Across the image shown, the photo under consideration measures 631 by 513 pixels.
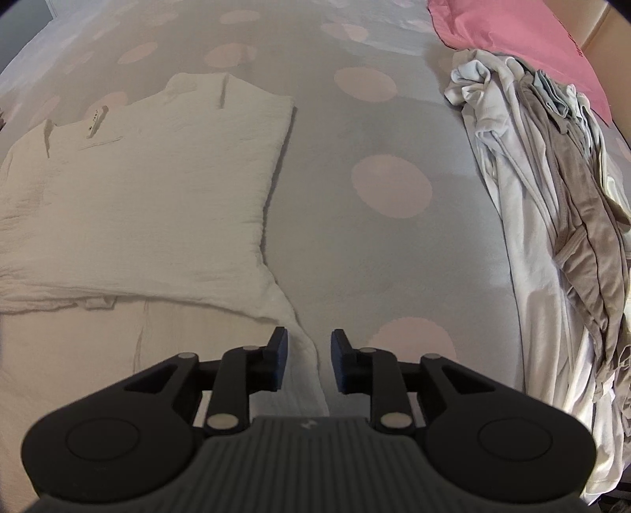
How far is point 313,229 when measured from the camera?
0.747 ft

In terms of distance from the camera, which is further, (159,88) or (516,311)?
(159,88)

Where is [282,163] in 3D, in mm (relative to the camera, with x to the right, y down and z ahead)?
(-24, -91, 246)

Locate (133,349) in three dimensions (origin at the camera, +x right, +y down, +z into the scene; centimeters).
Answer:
(-13.1, 6.0, 18.6)

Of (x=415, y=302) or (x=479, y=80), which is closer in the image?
(x=415, y=302)

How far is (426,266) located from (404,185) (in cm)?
7.7

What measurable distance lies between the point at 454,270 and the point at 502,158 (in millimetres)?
134

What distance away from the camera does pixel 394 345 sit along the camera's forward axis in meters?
0.20

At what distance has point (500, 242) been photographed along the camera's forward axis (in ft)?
0.77

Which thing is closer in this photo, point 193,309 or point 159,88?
point 193,309

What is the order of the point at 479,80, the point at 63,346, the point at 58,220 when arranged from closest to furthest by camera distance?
the point at 63,346 → the point at 58,220 → the point at 479,80

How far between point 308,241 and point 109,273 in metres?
0.17

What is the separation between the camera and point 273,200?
233mm

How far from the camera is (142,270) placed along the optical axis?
20.5 cm

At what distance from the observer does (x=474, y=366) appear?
199mm

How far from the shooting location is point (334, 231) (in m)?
0.23

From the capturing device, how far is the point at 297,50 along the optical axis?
1.034 feet

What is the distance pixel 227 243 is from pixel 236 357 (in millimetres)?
138

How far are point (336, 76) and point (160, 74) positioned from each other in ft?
0.75

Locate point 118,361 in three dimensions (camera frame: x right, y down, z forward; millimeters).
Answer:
(-144, 70, 182)

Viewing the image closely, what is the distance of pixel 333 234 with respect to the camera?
0.747 feet

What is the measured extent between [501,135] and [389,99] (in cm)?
13.1

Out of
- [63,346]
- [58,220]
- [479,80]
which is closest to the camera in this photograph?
[63,346]
